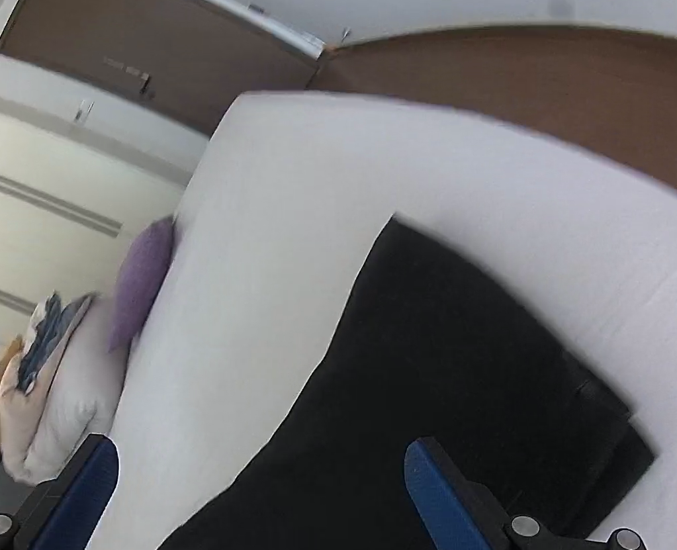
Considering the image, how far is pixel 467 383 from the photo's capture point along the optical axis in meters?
0.20

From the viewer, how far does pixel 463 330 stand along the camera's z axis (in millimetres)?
212

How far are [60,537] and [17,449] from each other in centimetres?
105.1

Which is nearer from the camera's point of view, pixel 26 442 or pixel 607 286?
pixel 607 286

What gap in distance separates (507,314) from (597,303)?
0.05 metres

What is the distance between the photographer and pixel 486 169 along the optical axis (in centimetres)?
25.8

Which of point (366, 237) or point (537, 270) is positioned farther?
point (366, 237)

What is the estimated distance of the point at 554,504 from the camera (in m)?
0.13

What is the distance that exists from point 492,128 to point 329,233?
0.583ft

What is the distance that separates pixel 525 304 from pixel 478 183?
0.316 ft

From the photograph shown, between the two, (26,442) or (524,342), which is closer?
(524,342)

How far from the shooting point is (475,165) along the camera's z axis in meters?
0.27

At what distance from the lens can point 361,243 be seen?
0.34 m

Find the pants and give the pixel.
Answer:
(404, 432)

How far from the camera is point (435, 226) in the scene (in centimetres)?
27.6

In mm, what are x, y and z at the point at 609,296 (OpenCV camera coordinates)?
(125, 3, 160)

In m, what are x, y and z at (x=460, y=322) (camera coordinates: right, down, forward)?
(0.066, 0.024, 0.215)

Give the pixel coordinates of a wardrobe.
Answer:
[6,208]

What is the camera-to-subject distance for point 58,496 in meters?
0.06
